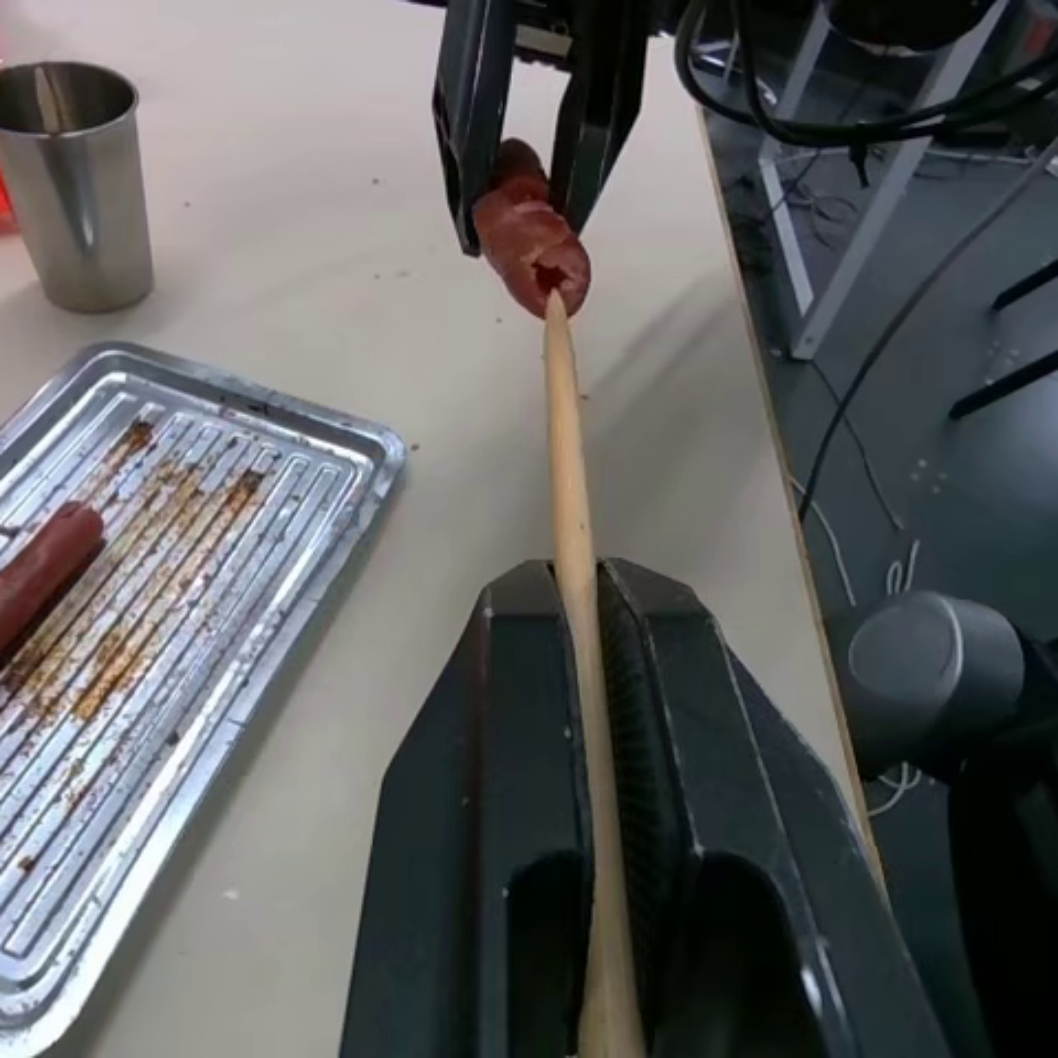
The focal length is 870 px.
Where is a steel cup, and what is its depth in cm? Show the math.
Pixel: (65, 177)
Edge pixels: (11, 209), (139, 155)
Apparent size = √((139 - 11)² + (209 - 155)²) = 139 px
Physical size ≈ 5.4 cm
Depth = focal length · physical size / apparent size = 870 · 5.4 / 139 = 33.8 cm
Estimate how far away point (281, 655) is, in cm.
26.5
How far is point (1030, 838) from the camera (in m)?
0.36
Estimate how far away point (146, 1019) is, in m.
0.21
